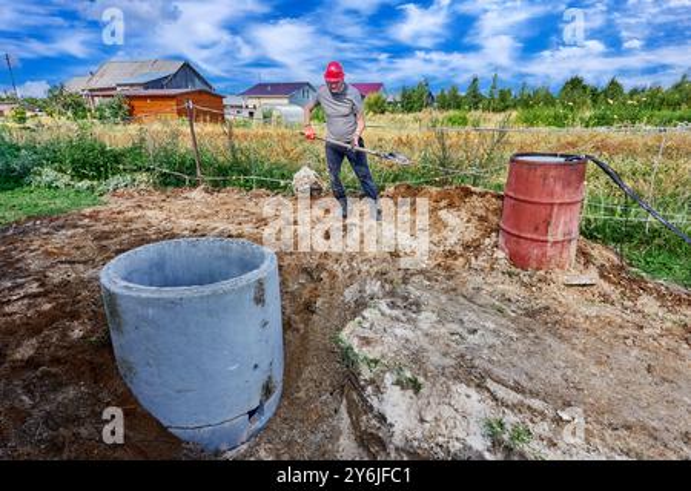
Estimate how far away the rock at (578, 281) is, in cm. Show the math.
Opposite edges: (563, 280), (597, 280)
Physical span ≈ 29.8 cm
Apparent span = 597 - 563 = 34 px
Focal length ≈ 440 px
Distance from the camera = focal length * physical span / apparent span = 440 * 29.8 / 34 = 385.6 cm
